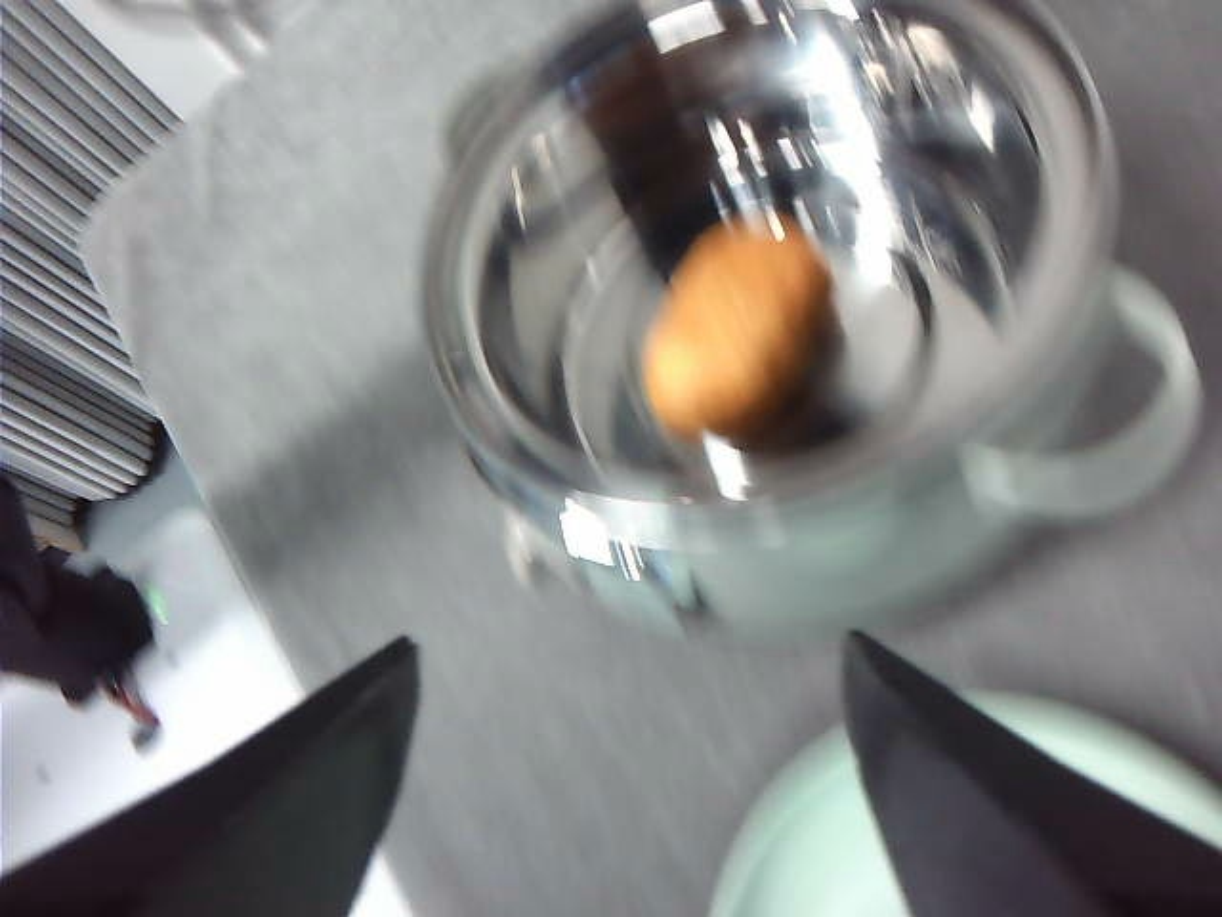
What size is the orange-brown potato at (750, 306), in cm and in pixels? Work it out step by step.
Actual size: about 9.2 cm
Endpoints: (679, 434), (796, 225)
Apparent size = sqrt((796 - 679)^2 + (434 - 225)^2) = 240 px
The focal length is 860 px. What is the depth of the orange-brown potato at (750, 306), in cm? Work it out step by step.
Distance = focal length * actual size / apparent size = 860 * 9.2 / 240 = 33.0 cm
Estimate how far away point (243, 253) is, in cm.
59.8
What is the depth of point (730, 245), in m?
0.332
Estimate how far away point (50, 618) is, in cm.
43.5
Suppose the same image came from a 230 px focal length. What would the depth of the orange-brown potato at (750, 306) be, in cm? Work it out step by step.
Distance = focal length * actual size / apparent size = 230 * 9.2 / 240 = 8.8 cm
